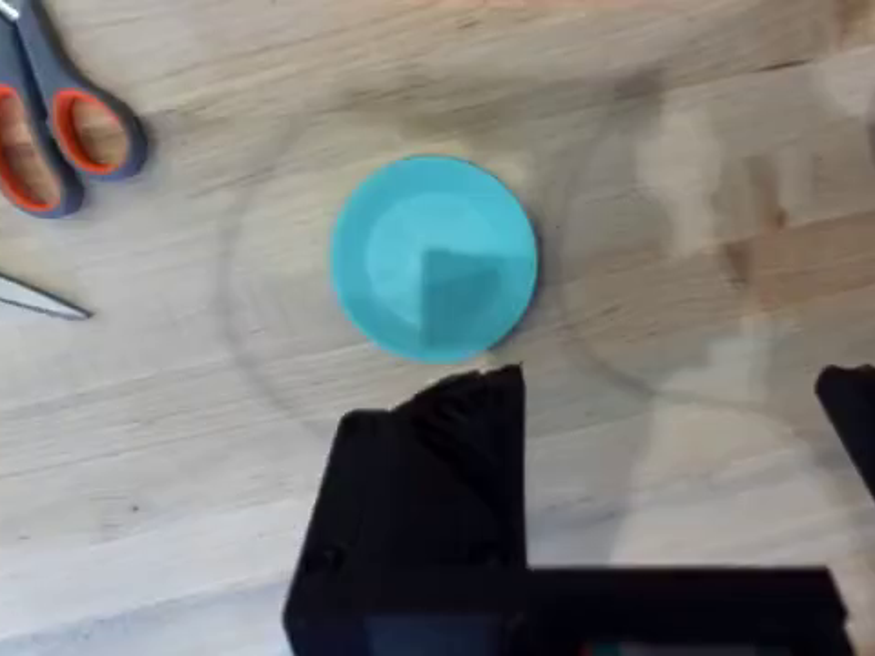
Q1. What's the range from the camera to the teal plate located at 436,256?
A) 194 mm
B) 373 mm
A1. B

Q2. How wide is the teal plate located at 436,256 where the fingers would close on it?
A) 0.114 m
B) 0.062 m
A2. A

